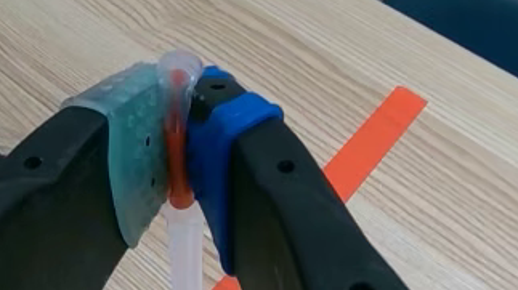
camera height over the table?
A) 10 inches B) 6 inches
A) 10 inches
